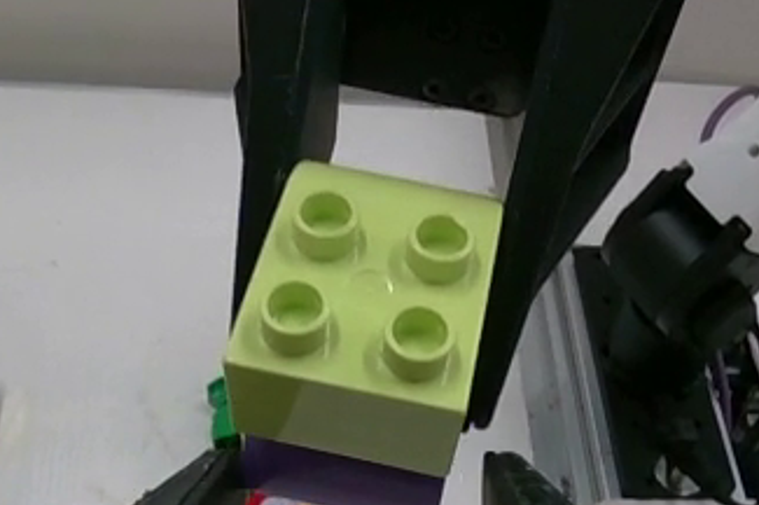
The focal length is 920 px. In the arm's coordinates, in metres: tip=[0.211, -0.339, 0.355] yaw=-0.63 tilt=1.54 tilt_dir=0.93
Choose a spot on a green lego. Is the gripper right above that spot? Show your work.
Green lego: pixel (351, 351)
Going straight down, the gripper lands at: (356, 470)
Offset right in the picture ≈ -0.002 m
Offset up in the picture ≈ -0.004 m
Picture right, in the arm's axes = (cos(yaw), sin(yaw)) = (cos(-0.63), sin(-0.63)) = (0.808, -0.589)
Picture up, in the arm's axes = (-sin(yaw), cos(yaw)) = (0.589, 0.808)
Move = offset right · picture right + offset up · picture up = -0.002 · (0.808, -0.589) + (-0.004) · (0.589, 0.808) = (-0.004, -0.002) m
Goal = tip + move = (0.211, -0.339) + (-0.004, -0.002) = (0.207, -0.341) m
Length of the move = √((-0.004)² + (-0.002)²) = 0.004 m
Lined up (within 0.02 m)? 0.004 < 0.02, so yes
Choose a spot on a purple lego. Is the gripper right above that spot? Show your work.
Purple lego: pixel (279, 468)
Going straight down, the gripper lands at: (356, 470)
Offset right in the picture ≈ -0.012 m
Offset up in the picture ≈ -0.006 m
Picture right, in the arm's axes = (cos(yaw), sin(yaw)) = (cos(-0.63), sin(-0.63)) = (0.808, -0.589)
Picture up, in the arm's axes = (-sin(yaw), cos(yaw)) = (0.589, 0.808)
Move = offset right · picture right + offset up · picture up = -0.012 · (0.808, -0.589) + (-0.006) · (0.589, 0.808) = (-0.013, 0.002) m
Goal = tip + move = (0.211, -0.339) + (-0.013, 0.002) = (0.198, -0.337) m
Length of the move = √((-0.013)² + 0.002²) = 0.013 m
Lined up (within 0.02 m)? 0.013 < 0.02, so yes
